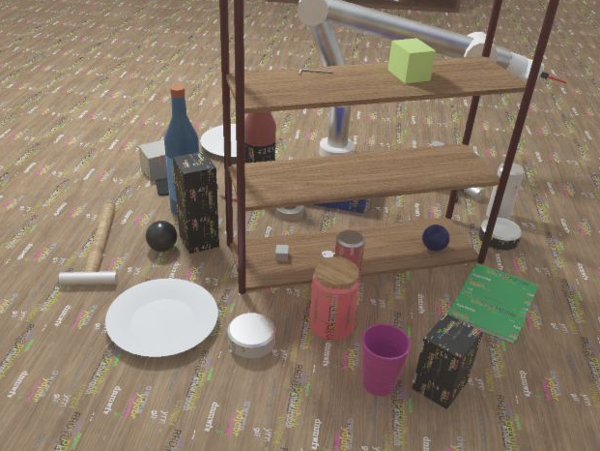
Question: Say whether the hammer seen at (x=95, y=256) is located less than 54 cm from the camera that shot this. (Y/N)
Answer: N

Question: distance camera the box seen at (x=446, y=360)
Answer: 93.4 cm

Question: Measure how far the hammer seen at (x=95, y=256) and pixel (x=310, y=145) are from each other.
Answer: 72.3 cm

